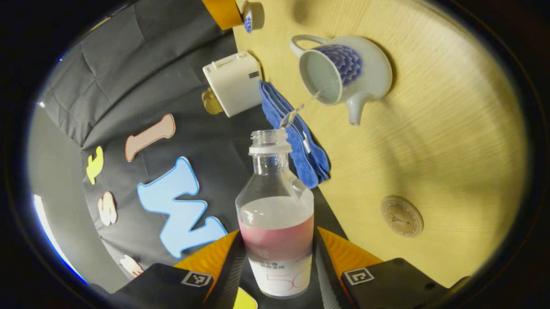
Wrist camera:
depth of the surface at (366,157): 251 mm
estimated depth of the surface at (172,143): 625 mm
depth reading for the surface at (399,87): 123 mm
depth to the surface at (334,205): 524 mm
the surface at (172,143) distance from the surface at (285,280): 711 mm
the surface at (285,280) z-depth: 104 mm
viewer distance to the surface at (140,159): 598 mm
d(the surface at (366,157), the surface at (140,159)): 857 mm
